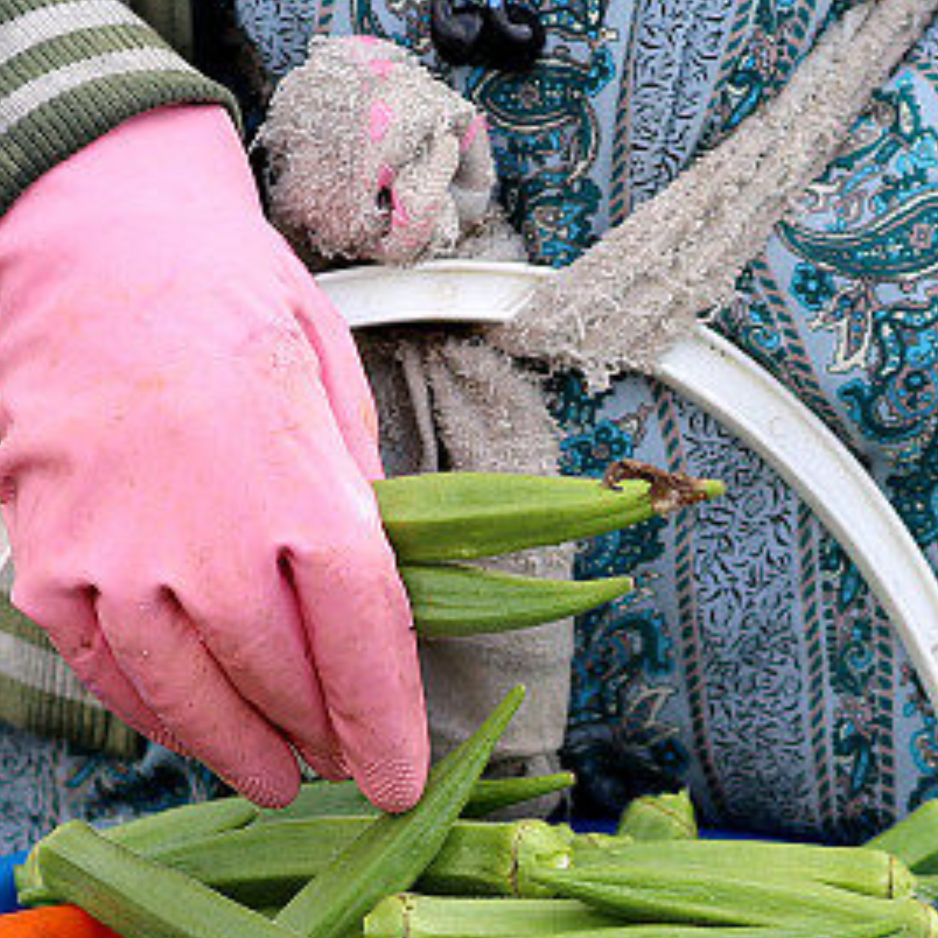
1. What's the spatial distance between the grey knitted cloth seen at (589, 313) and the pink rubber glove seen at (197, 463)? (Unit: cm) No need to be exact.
Approximately 14 centimeters.
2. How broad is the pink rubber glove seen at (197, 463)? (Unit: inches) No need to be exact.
Around 4 inches, I'd say.
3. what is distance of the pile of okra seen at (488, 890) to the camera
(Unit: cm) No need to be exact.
I'd estimate 104 centimeters.
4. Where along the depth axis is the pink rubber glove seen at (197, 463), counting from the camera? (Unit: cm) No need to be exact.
I'd say 96 centimeters.
